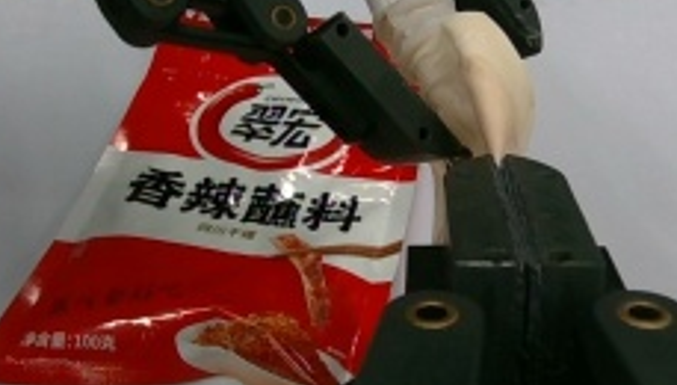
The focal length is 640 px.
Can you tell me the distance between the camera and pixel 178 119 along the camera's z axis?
353mm

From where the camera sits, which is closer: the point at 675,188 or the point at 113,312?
the point at 113,312

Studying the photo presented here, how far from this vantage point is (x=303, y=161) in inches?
12.90

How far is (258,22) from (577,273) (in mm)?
79

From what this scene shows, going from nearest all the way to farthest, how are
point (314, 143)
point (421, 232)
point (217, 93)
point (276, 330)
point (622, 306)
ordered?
point (622, 306) → point (276, 330) → point (421, 232) → point (314, 143) → point (217, 93)

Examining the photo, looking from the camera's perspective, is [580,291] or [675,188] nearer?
[580,291]

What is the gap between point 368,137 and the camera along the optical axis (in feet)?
0.481

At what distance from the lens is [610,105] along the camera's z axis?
34.8cm

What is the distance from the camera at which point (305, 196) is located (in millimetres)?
316

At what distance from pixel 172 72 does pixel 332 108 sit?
252mm

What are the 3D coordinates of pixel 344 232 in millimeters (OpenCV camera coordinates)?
(4, 18, 295)

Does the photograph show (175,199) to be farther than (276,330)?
Yes

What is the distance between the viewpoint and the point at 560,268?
71 millimetres

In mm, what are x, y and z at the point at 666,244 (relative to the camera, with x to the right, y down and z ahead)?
(160, 26, 294)

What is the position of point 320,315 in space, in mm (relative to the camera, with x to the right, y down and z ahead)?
(-6, 49, 264)

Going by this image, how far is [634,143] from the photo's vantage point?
0.331 m

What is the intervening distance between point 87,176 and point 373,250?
0.493 feet

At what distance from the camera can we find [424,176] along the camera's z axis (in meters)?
0.325

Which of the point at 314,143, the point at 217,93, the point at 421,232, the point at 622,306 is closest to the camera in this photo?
the point at 622,306

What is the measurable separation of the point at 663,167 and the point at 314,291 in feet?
0.645

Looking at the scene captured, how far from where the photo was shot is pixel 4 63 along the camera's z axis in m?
0.389

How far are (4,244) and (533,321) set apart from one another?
0.983ft

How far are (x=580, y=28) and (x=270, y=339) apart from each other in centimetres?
27.4
